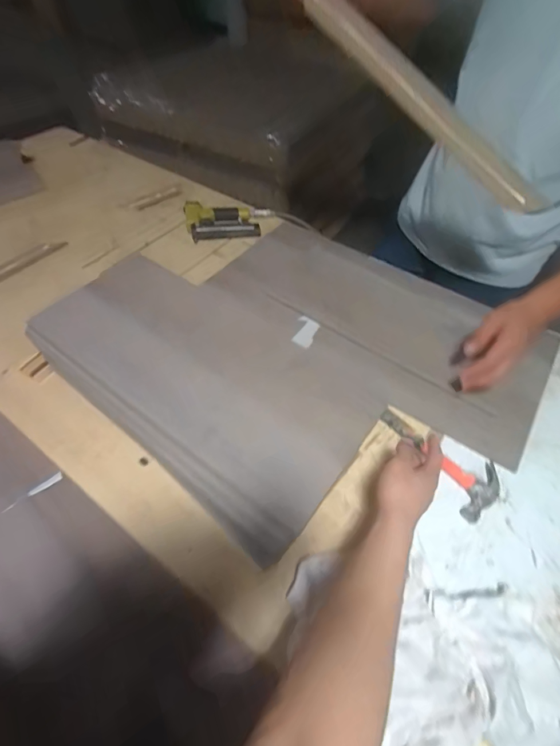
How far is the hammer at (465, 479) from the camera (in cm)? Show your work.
Edges: (387, 408), (480, 518)
Real size across the line of sight ~ 24.0 cm
Apparent size = sqrt((480 - 387)**2 + (518 - 408)**2) = 144 px
Focal length ~ 370 px
Depth = focal length * real size / apparent size = 370 * 24.0 / 144 = 61.7 cm
